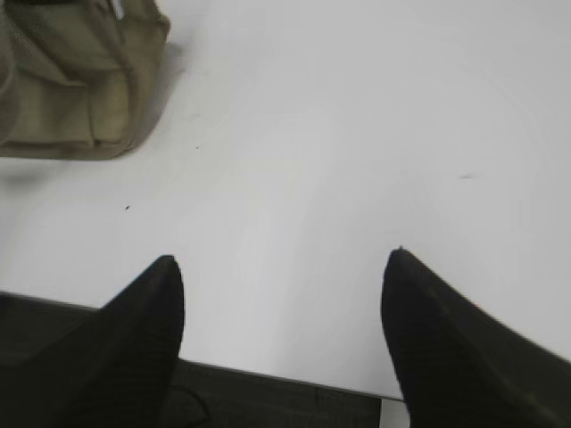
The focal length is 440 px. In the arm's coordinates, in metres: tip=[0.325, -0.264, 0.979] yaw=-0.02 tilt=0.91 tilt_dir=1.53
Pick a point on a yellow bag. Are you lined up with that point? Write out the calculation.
Yellow bag: at (72, 88)
Spot straight below the gripper: (270, 374)
Error right in the image: about -0.159 m
Error up in the image: about 0.212 m
Image right, in the arm's axes = (cos(yaw), sin(yaw)) = (cos(-0.02), sin(-0.02)) = (1.000, -0.020)
Image up, in the arm's axes = (-sin(yaw), cos(yaw)) = (0.020, 1.000)
Move = error right * image right + error up * image up = -0.159 * (1.000, -0.020) + 0.212 * (0.020, 1.000) = (-0.155, 0.215) m
Target = tip + move = (0.325, -0.264) + (-0.155, 0.215) = (0.170, -0.049) m
Length of the move = sqrt((-0.155)^2 + 0.215^2) = 0.265 m
Lined up (within 0.02 m)? 0.265 >= 0.02, so no
